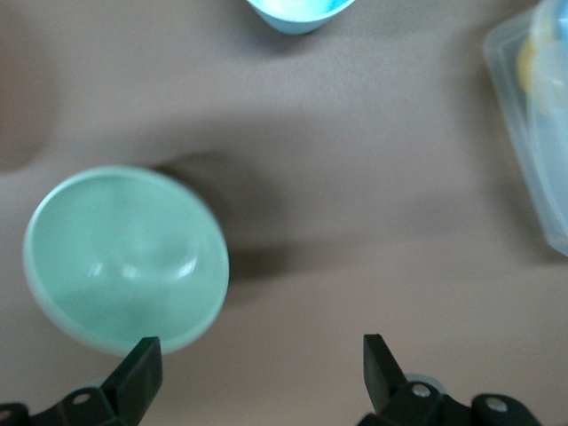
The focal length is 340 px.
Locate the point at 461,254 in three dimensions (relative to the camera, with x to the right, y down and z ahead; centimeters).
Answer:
(14.7, 3.4, 28.7)

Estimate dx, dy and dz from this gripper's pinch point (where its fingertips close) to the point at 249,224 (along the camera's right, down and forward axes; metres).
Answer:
(-0.019, -0.052, 0.117)

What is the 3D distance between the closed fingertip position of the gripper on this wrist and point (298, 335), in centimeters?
15.7

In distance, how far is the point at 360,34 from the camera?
237 millimetres

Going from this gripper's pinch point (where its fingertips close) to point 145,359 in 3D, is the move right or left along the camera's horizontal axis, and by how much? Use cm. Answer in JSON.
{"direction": "left", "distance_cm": 4.4}

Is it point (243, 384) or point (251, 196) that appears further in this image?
point (243, 384)

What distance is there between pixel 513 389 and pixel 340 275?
0.694ft

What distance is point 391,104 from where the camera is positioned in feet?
0.825

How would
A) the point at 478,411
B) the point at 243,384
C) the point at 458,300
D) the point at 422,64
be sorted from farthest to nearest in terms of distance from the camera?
the point at 243,384 → the point at 458,300 → the point at 422,64 → the point at 478,411

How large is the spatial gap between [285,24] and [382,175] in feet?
0.422

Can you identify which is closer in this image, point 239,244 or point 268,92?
point 268,92

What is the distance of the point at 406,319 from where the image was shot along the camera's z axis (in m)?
0.305

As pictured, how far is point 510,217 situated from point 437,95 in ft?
0.388

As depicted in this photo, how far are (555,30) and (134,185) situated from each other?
0.270 meters

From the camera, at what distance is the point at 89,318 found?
0.256m

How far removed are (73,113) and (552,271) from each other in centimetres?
40.8

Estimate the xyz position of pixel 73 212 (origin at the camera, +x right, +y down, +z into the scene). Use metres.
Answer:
(-0.153, -0.001, 0.245)

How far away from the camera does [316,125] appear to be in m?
0.257

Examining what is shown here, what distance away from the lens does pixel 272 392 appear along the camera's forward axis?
32.8cm

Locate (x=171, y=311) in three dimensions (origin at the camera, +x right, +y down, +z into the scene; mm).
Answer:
(-92, 77, 274)

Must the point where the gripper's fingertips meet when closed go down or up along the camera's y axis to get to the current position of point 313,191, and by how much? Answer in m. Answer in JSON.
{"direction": "up", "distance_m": 0.078}

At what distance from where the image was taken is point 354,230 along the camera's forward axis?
281 millimetres

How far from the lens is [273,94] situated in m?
0.250

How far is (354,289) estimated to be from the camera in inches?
11.70

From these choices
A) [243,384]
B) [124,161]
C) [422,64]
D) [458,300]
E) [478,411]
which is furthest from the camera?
[243,384]

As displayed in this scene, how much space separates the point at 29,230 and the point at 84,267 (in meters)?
0.050

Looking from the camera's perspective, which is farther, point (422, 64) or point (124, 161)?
point (124, 161)
